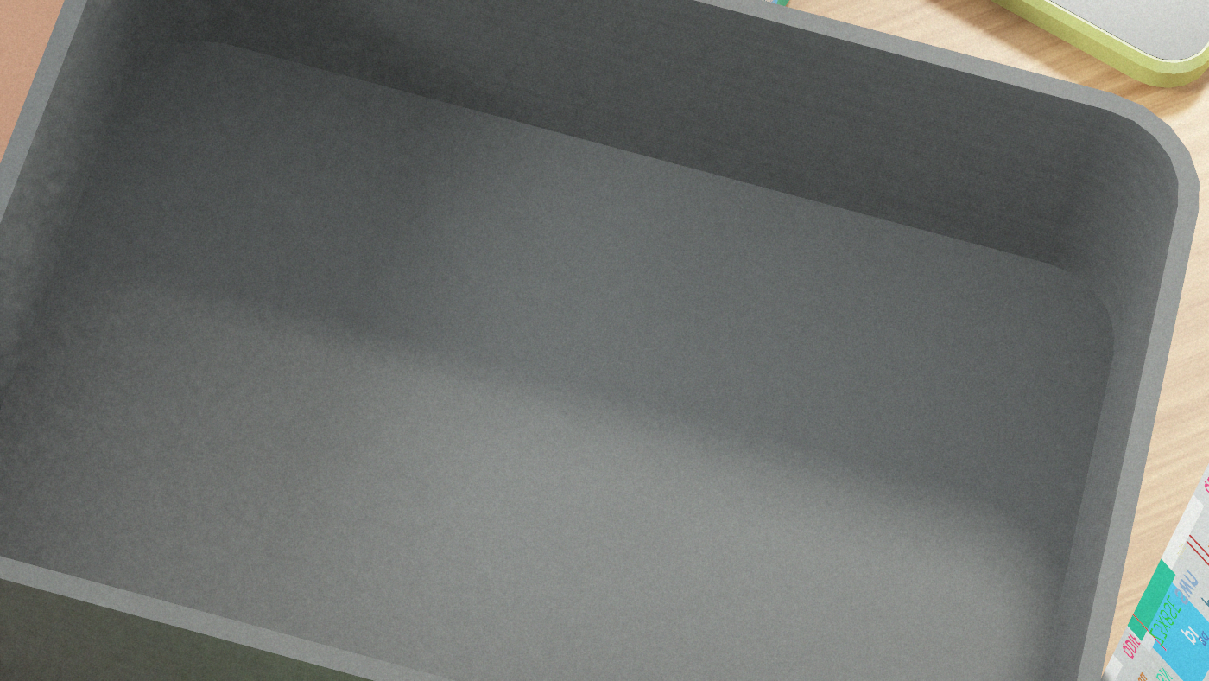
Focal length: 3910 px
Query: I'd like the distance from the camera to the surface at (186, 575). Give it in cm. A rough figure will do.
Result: 68
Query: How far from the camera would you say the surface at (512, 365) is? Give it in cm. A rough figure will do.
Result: 71
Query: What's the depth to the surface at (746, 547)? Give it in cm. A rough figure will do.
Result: 69
